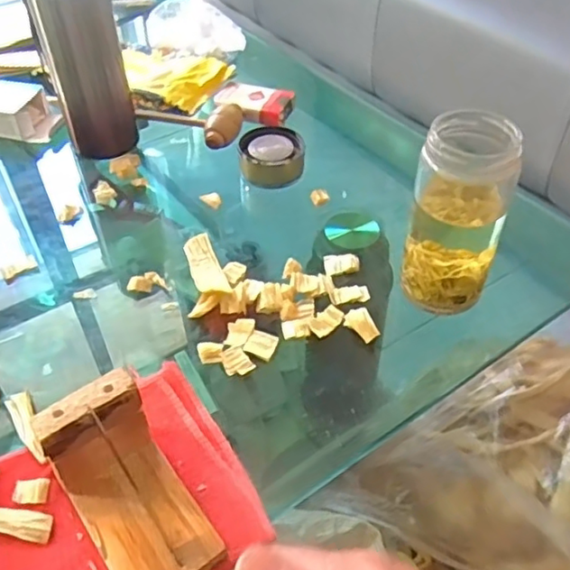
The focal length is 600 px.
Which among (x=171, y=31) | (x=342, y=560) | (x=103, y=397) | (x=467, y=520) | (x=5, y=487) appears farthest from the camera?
(x=171, y=31)

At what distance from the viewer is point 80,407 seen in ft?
1.128

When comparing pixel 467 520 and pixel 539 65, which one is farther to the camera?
pixel 539 65

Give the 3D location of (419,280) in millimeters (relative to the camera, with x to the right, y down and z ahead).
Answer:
(107, -3, 482)

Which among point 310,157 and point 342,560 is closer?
point 342,560

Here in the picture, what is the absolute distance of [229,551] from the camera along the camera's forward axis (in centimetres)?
36.4

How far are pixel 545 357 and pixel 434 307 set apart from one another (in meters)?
0.445

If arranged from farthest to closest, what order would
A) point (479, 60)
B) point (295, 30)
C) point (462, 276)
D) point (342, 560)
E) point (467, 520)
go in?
point (295, 30), point (479, 60), point (467, 520), point (462, 276), point (342, 560)

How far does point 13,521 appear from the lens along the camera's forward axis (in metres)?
0.372

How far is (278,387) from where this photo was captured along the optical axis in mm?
747

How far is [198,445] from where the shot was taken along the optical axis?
1.354 feet

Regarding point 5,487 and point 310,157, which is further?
point 310,157

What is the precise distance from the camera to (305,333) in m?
0.483

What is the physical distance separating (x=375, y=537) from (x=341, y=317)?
0.180 meters

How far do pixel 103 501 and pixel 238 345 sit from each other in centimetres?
15.5

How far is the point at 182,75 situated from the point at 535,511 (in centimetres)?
64.7

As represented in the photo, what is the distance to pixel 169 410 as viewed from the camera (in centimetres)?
42.9

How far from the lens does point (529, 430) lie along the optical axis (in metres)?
0.788

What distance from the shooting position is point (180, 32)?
827 mm

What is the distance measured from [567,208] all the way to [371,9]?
1.623ft

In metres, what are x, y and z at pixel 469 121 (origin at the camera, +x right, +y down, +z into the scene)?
(0.134, -0.119, 0.439)

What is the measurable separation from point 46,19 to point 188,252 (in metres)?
0.262

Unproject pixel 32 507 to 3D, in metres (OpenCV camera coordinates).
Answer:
(-0.159, 0.140, 0.381)
